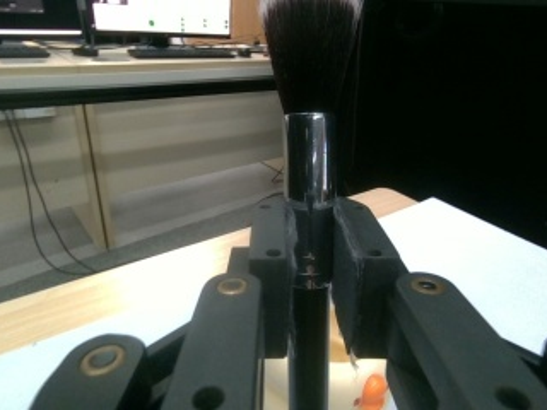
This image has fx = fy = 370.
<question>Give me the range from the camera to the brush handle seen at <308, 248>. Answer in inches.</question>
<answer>Depth: 3.2in.</answer>
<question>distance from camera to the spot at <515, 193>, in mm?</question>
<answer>About 1116mm.</answer>
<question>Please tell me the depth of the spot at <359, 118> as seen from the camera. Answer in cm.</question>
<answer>153.4cm, roughly.</answer>
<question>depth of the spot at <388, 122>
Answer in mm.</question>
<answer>It's roughly 1435mm from the lens.</answer>
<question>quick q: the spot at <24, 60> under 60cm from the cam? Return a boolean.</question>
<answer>False</answer>
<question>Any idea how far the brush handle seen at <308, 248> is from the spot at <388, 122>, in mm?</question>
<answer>Just about 1461mm.</answer>
